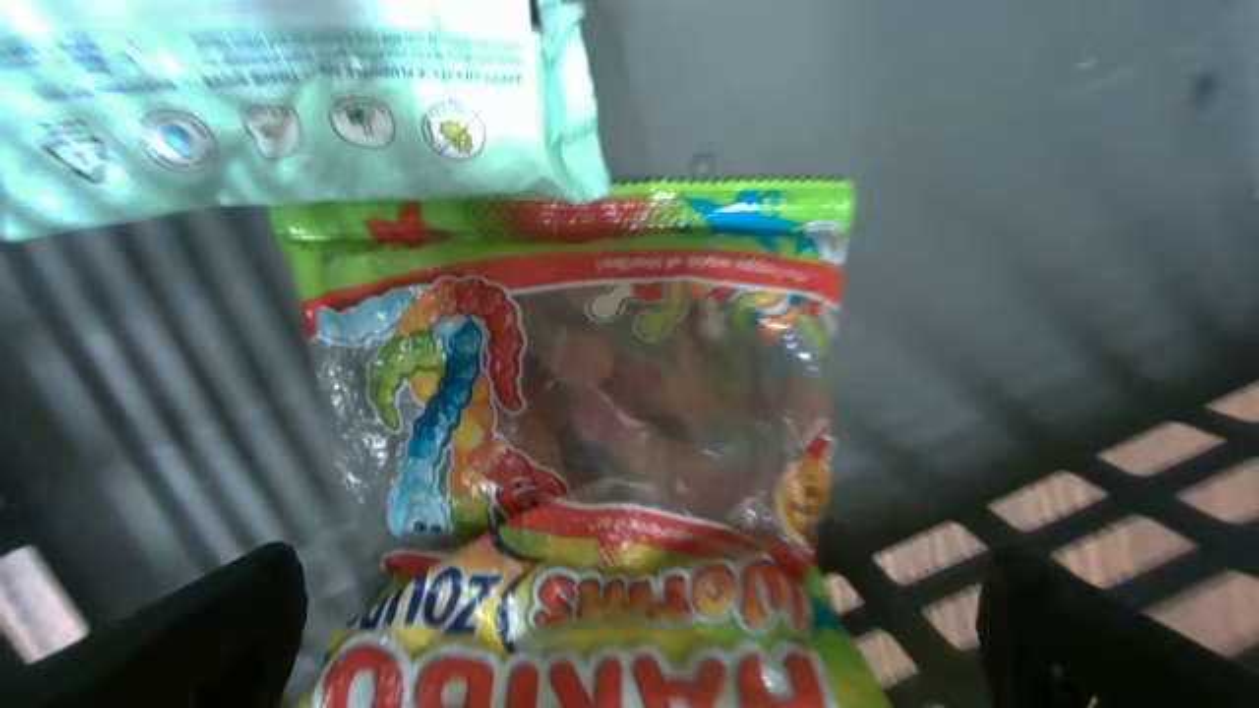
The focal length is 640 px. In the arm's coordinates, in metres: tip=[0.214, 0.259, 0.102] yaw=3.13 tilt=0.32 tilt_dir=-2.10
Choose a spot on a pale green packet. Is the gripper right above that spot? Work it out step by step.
Pale green packet: at (229, 101)
Where the gripper would land: (587, 453)
Gap right in the image ~ -0.069 m
Gap up in the image ~ 0.076 m
Image right, in the arm's axes = (cos(yaw), sin(yaw)) = (cos(3.13), sin(3.13)) = (-1.000, 0.012)
Image up, in the arm's axes = (-sin(yaw), cos(yaw)) = (-0.012, -1.000)
Move = gap right * image right + gap up * image up = -0.069 * (-1.000, 0.012) + 0.076 * (-0.012, -1.000) = (0.068, -0.077) m
Target = tip + move = (0.214, 0.259) + (0.068, -0.077) = (0.282, 0.182) m
Distance to move = sqrt(0.068**2 + (-0.077)**2) = 0.103 m
Lined up (within 0.02 m)? 0.103 >= 0.02, so no
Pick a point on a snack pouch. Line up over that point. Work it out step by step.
Snack pouch: at (565, 347)
Where the gripper would land: (587, 453)
Gap right in the image ~ -0.004 m
Gap up in the image ~ 0.025 m
Image right, in the arm's axes = (cos(yaw), sin(yaw)) = (cos(3.13), sin(3.13)) = (-1.000, 0.012)
Image up, in the arm's axes = (-sin(yaw), cos(yaw)) = (-0.012, -1.000)
Move = gap right * image right + gap up * image up = -0.004 * (-1.000, 0.012) + 0.025 * (-0.012, -1.000) = (0.004, -0.025) m
Target = tip + move = (0.214, 0.259) + (0.004, -0.025) = (0.218, 0.234) m
Distance to move = sqrt(0.004**2 + (-0.025)**2) = 0.025 m
Lined up before moving (within 0.02 m)? 0.025 >= 0.02, so no
